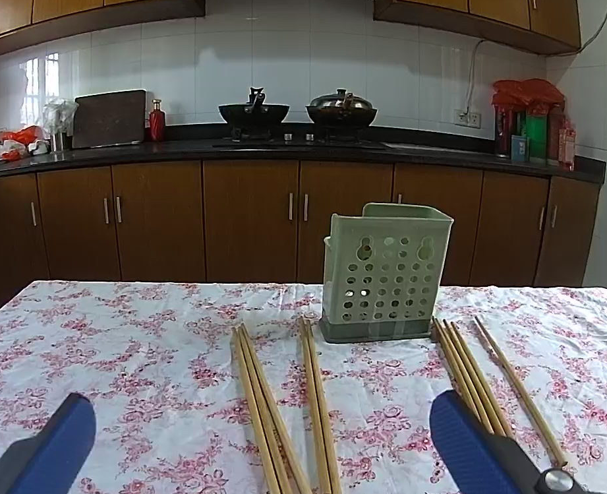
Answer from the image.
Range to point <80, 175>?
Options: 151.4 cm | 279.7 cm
151.4 cm
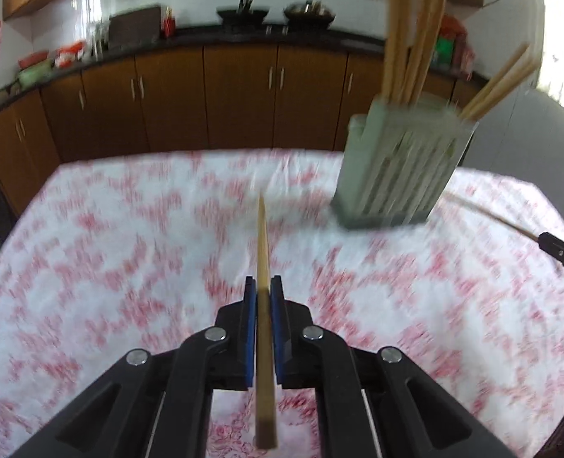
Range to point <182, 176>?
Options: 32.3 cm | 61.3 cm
32.3 cm
